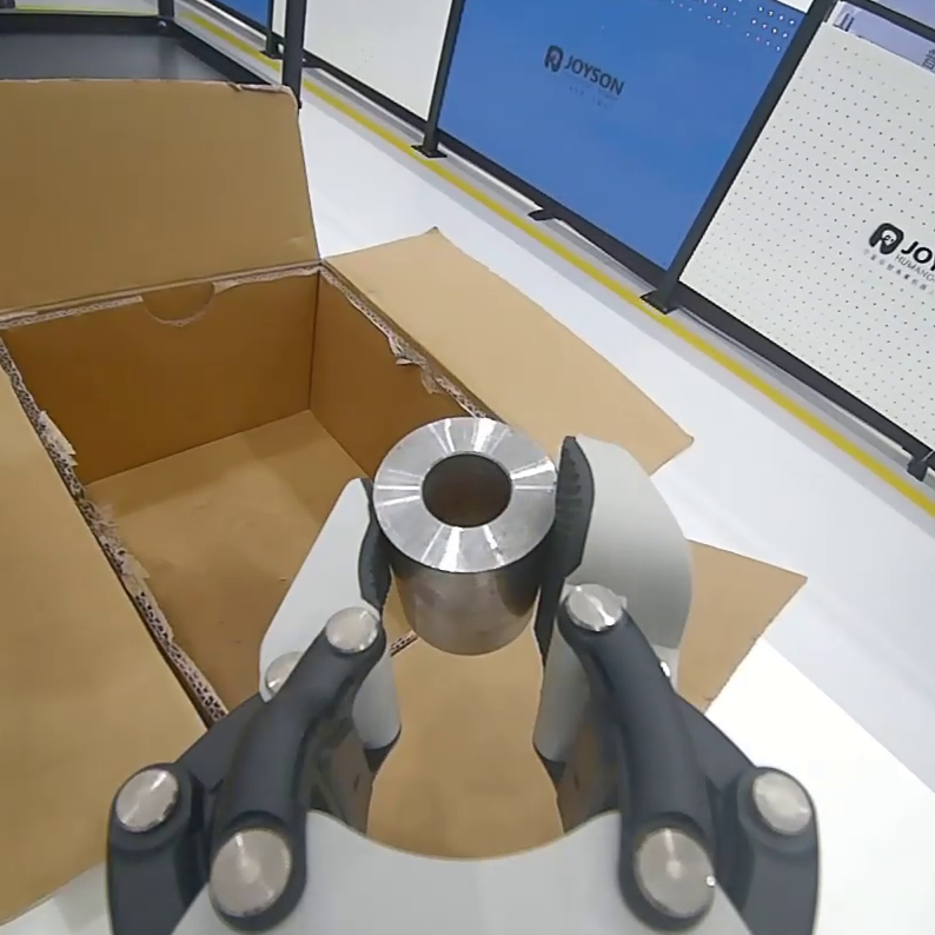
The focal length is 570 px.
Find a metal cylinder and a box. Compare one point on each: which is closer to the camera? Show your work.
Metal cylinder: pixel (462, 496), depth ~ 12.3 cm
Box: pixel (32, 530), depth ~ 23.7 cm
Compare the depths: 12.3 < 23.7
Closer: metal cylinder
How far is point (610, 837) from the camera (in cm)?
6.3
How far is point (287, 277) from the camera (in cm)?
44.2
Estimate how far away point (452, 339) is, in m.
0.416
